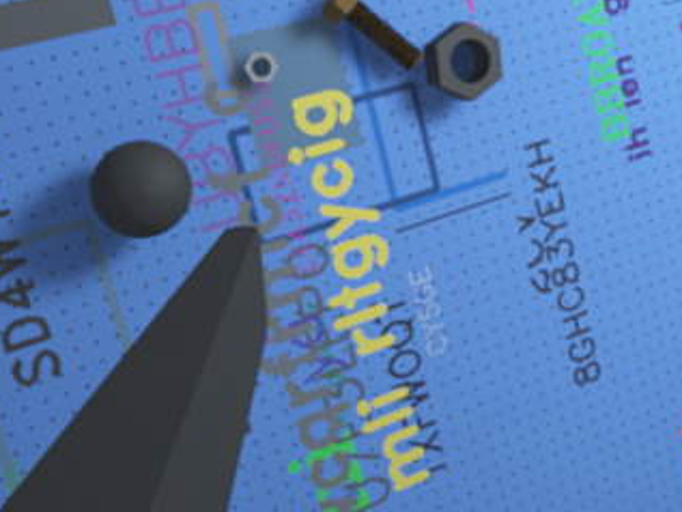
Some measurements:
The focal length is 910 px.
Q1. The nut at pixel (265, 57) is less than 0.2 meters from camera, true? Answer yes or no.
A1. No

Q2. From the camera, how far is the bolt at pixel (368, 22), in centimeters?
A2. 39.8 centimeters

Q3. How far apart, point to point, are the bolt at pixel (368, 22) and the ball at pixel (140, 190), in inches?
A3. 4.9 inches

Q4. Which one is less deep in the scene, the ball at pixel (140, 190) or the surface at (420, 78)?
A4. The ball at pixel (140, 190)

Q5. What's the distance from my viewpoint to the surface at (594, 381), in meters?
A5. 0.480 meters

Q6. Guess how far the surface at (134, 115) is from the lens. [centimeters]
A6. 39.1 centimeters

